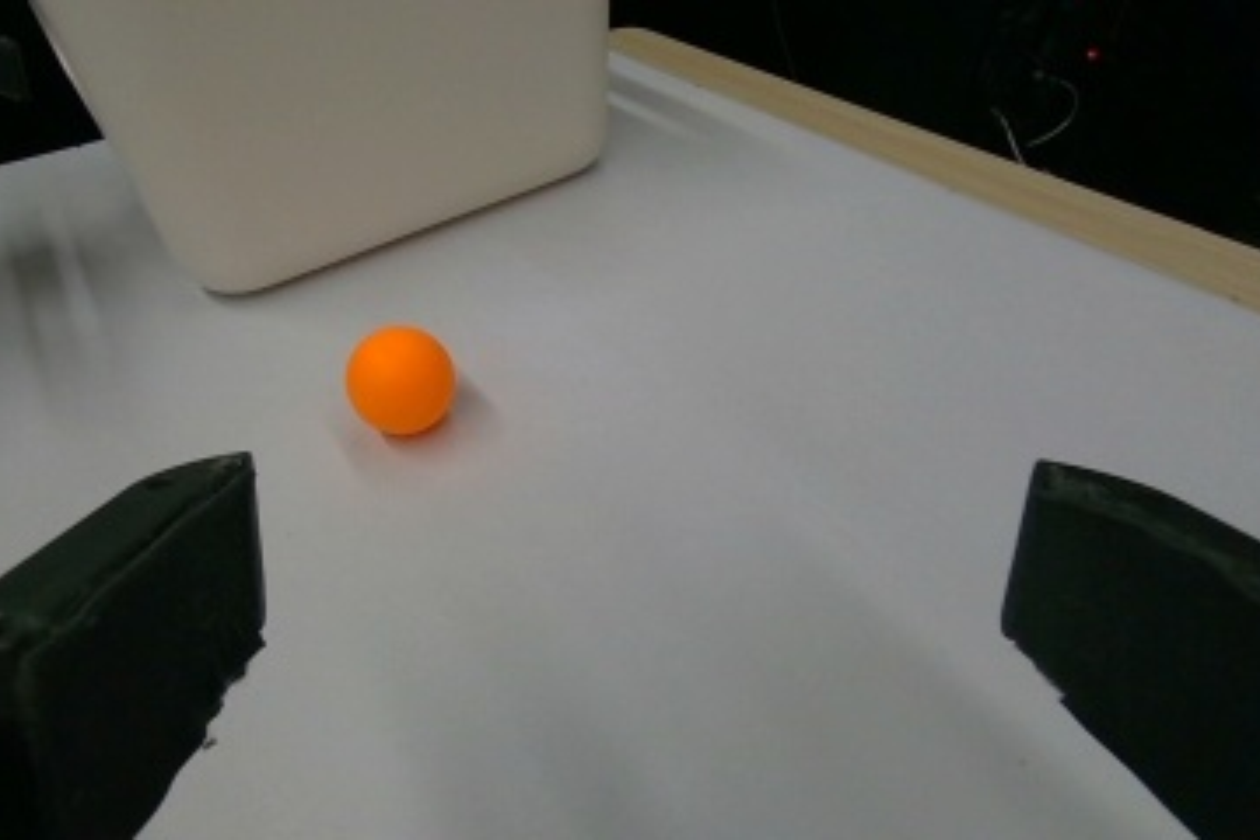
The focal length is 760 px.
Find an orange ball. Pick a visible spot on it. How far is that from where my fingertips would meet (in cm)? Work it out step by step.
Where the fingertips would meet: pixel (615, 464), depth ≈ 11.2 cm
Orange ball: pixel (400, 372), depth ≈ 26.8 cm
Ahead = object depth - fingertip depth = 26.8 - 11.2 = 15.6 cm
Right of the fingertips ≈ -6.3 cm
Down from the fingertips ≈ -2.3 cm
Distance = √(ahead² + right² + down²) = √(15.6² + (-6.3)² + (-2.3)²) = 17.0 cm
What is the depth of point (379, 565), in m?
0.25
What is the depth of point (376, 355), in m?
0.27
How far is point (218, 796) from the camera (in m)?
0.20
